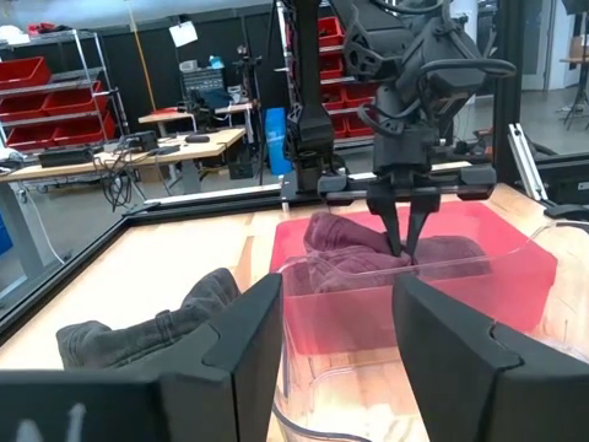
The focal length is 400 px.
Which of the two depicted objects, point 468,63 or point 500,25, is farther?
point 500,25

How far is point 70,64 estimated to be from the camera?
11.509 ft

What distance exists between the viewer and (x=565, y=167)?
2.526ft

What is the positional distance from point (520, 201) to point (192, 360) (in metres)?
0.760

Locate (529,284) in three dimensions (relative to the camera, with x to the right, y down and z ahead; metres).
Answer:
(0.208, 0.056, 0.344)

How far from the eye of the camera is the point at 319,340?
1.196 ft

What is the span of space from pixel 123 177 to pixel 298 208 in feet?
5.484

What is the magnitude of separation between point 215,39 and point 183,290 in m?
3.548

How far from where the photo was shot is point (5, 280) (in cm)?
293.7

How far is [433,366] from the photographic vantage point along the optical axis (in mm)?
79

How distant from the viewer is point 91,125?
129.32 inches

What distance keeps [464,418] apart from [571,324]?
1.290 feet

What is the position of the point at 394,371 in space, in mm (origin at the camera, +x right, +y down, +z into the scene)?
(88, 133, 346)

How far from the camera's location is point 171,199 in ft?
2.975

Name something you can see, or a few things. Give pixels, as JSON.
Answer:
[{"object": "bin", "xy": [406, 240]}]

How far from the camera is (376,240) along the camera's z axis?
430mm

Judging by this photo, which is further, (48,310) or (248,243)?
(248,243)

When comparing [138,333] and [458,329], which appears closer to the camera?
[458,329]
